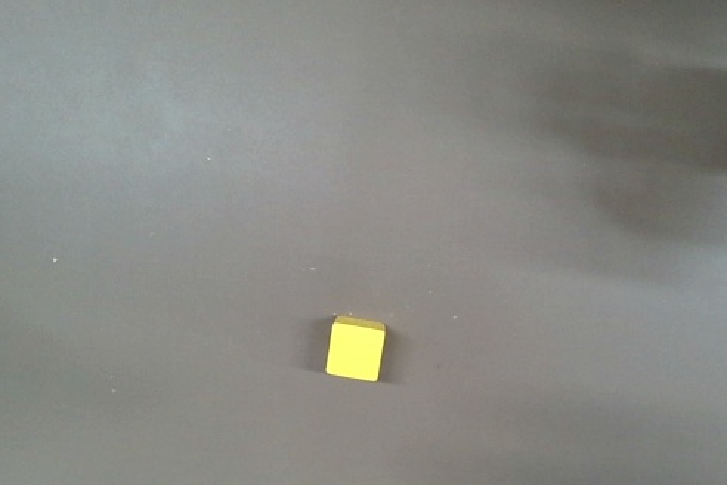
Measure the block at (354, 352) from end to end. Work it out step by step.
Real size ~ 5.4 cm
Edges: (351, 377), (360, 320)
Size in the image = sqrt((360 - 351)**2 + (377 - 320)**2) = 58 px
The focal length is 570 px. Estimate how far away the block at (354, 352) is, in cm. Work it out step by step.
Depth = focal length * real size / size in the image = 570 * 5.4 / 58 = 53.1 cm
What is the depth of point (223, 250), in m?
0.576
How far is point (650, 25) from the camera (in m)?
0.542
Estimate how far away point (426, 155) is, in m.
0.561
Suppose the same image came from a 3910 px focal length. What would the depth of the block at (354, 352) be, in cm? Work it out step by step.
Depth = focal length * real size / size in the image = 3910 * 5.4 / 58 = 364.0 cm
